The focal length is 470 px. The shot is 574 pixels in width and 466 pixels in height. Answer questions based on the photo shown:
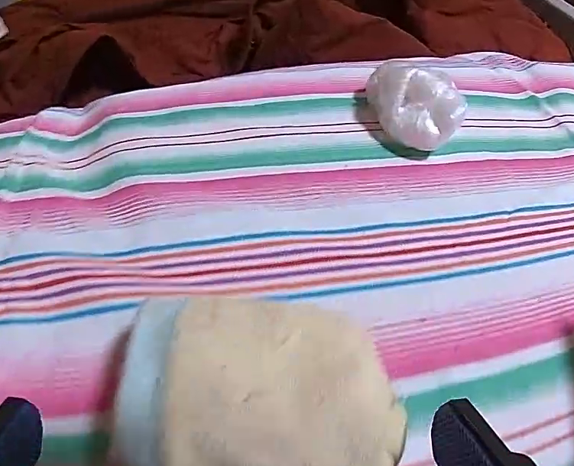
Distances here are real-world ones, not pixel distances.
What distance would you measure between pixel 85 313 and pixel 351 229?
11.4 cm

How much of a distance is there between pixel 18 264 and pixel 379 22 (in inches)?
15.31

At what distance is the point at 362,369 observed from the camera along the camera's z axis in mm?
111

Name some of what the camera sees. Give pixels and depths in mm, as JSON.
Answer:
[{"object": "cream plush mitt", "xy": [270, 402], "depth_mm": 104}, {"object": "crumpled white plastic bag", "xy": [415, 108], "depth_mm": 232}]

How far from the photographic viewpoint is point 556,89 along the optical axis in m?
0.31

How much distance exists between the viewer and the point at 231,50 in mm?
631

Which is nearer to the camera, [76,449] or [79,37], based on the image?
[76,449]

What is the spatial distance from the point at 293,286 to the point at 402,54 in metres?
0.32

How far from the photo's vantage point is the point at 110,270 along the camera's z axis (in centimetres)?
17.5

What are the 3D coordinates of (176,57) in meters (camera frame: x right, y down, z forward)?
(-0.148, -0.246, 0.608)

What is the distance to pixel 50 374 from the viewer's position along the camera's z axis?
14.3 cm

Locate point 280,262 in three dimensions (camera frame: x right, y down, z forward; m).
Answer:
(-0.003, 0.012, 0.184)

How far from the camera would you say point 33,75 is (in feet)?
1.72

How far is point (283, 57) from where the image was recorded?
1.519 feet

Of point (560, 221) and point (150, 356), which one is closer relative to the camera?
point (150, 356)

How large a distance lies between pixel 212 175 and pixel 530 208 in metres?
0.16

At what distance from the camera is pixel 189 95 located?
0.884 ft

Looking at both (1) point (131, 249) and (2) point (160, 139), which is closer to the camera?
(1) point (131, 249)
